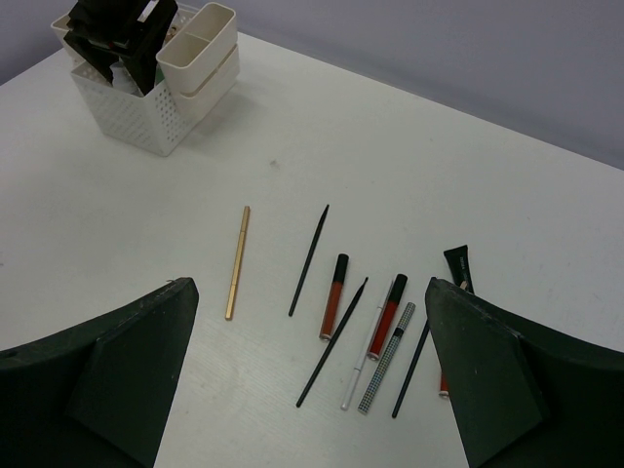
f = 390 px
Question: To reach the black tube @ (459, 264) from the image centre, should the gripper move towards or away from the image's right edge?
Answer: Towards.

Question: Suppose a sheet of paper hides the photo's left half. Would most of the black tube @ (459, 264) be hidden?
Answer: No.

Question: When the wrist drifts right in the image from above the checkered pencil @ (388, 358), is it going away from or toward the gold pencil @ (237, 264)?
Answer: Away from.

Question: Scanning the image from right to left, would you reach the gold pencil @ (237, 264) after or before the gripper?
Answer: After.

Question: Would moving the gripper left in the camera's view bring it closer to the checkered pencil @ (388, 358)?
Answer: No.

